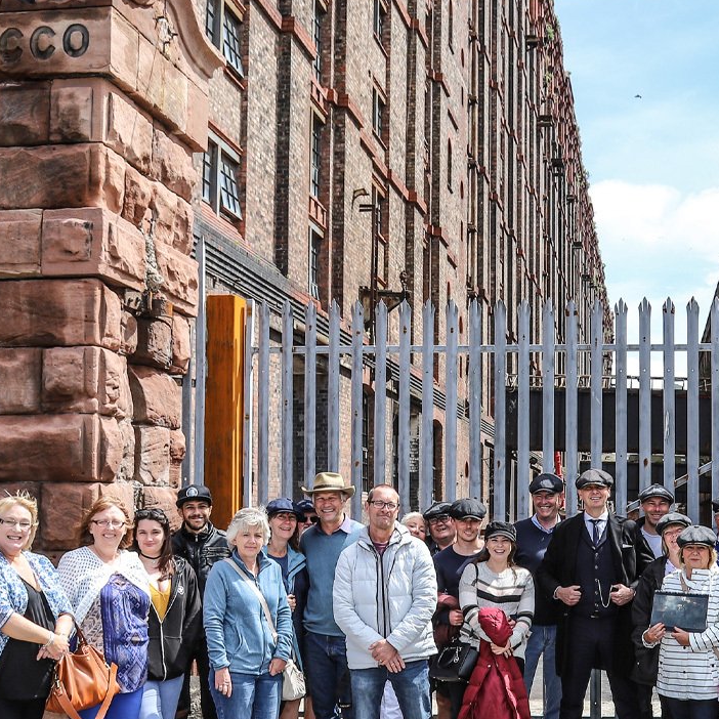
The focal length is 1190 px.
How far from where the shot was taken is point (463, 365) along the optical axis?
29278 millimetres

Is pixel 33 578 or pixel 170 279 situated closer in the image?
pixel 33 578

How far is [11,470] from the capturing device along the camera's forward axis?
258 inches

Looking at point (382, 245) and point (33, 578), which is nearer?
point (33, 578)

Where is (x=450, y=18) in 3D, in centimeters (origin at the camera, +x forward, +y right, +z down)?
(3310, 250, -939)

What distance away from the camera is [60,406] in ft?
21.4

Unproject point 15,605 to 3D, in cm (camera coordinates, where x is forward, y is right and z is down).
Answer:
(552, -161, 116)

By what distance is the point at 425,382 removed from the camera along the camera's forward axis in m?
8.16

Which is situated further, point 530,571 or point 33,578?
point 530,571

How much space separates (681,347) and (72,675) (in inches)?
179

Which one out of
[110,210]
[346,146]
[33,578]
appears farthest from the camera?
[346,146]

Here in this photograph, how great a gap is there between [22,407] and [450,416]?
121 inches

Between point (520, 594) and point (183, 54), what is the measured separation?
4017 millimetres

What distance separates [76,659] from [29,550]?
872 mm

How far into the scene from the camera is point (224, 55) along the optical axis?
1711 centimetres

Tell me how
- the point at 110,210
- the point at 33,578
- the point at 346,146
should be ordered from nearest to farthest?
the point at 33,578
the point at 110,210
the point at 346,146

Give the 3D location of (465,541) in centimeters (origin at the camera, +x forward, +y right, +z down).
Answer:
(738, 66, 114)

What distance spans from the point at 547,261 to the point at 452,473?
46.7m

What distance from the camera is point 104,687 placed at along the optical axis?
575 cm

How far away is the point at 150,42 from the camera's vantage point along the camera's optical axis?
23.6ft

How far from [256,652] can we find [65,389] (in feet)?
5.83

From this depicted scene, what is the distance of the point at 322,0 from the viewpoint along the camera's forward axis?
21605 mm

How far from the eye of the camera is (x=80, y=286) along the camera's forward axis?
6.57m
